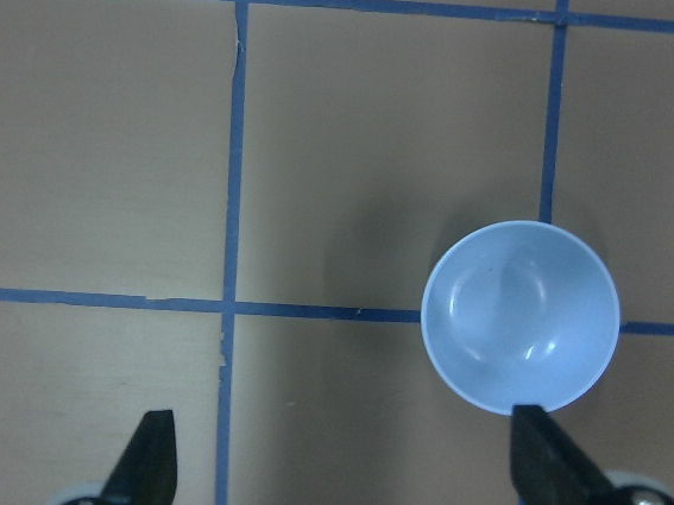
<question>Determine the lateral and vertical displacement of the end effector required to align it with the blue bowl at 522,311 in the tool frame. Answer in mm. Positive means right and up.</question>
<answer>160, -42</answer>
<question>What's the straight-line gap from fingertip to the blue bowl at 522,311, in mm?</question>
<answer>312</answer>
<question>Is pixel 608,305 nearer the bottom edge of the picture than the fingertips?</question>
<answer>no</answer>
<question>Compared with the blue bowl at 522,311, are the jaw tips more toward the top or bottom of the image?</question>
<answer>bottom</answer>
